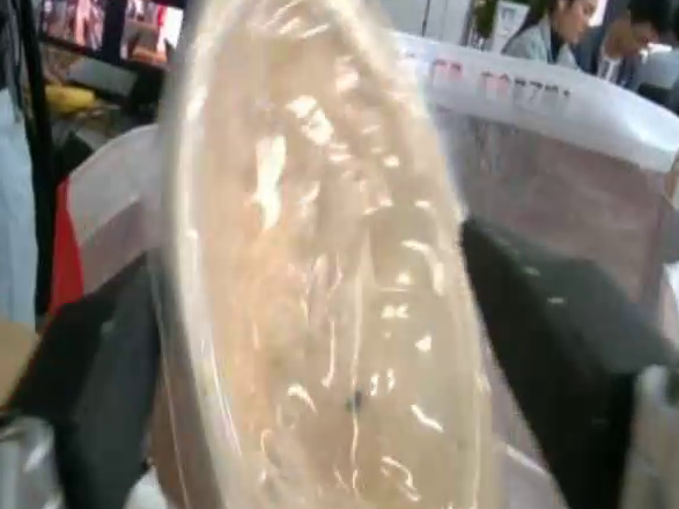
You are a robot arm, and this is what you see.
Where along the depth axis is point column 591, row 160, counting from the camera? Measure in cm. About 34.2 cm.
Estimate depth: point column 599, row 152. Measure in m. About 0.340 m.
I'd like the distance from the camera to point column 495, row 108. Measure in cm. About 34.9 cm.
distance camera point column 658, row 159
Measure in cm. About 33.1 cm.
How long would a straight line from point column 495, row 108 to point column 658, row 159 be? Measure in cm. About 8.7 cm.
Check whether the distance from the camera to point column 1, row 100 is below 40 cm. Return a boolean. False
